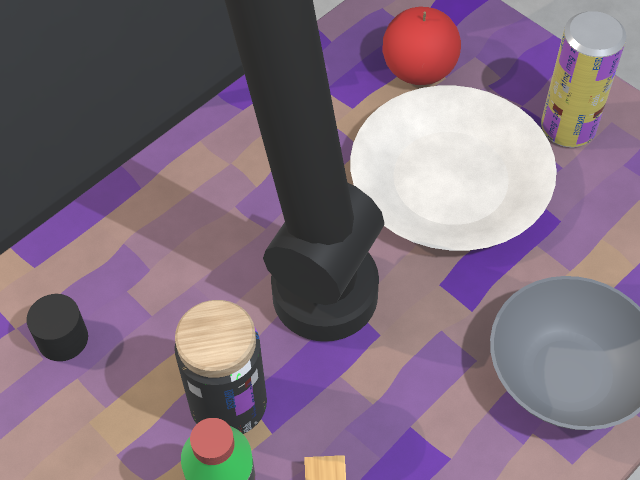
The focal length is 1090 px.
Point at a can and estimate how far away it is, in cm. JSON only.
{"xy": [582, 78], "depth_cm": 95.2}
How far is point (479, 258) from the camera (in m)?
0.971
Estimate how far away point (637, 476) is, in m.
1.675
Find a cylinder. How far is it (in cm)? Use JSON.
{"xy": [57, 327], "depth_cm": 89.3}
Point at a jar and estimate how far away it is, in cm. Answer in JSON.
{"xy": [221, 364], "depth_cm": 77.9}
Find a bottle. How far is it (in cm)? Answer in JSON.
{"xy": [217, 453], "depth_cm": 75.1}
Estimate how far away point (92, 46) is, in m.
1.400
